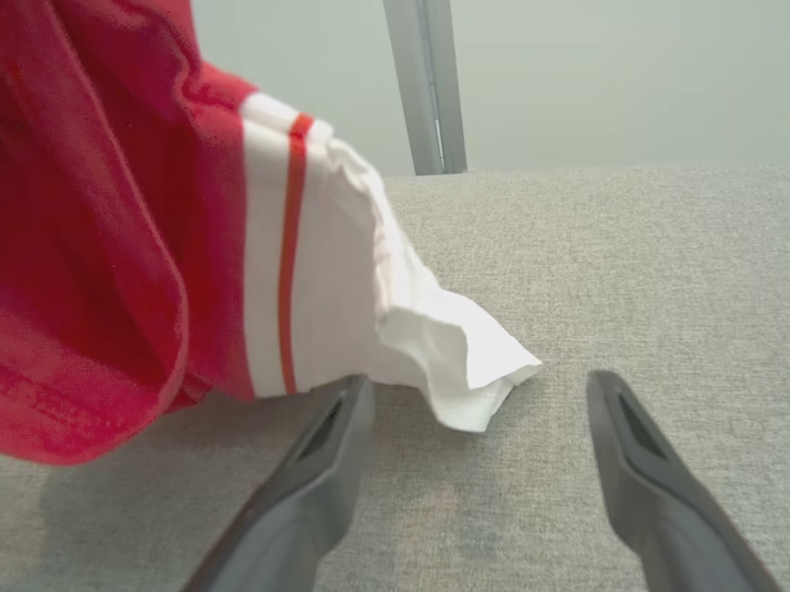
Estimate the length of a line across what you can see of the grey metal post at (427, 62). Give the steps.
True size: about 6.9 cm
Endpoints: (394, 66), (455, 60)
Apparent size = sqrt((455 - 394)^2 + (66 - 60)^2) = 61 px
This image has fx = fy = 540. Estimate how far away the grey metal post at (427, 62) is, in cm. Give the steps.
Distance = focal length * true size / apparent size = 540 * 6.9 / 61 = 61.1 cm
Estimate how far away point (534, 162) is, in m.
0.66
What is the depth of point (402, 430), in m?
0.19
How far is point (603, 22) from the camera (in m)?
0.55
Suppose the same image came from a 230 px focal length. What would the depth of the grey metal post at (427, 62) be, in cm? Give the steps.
Distance = focal length * true size / apparent size = 230 * 6.9 / 61 = 26.0 cm
